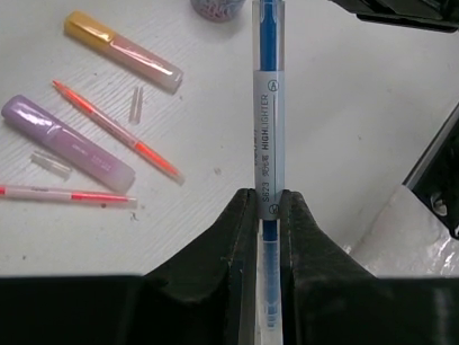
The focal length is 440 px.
A gripper closing on the purple marker needs an opening of about 24 mm.
In real life, the purple marker is about 120 mm long.
From the lens, the orange pen at x=100, y=118 is about 401 mm away.
The blue pen at x=268, y=8 appears at a camera distance of 127 mm.
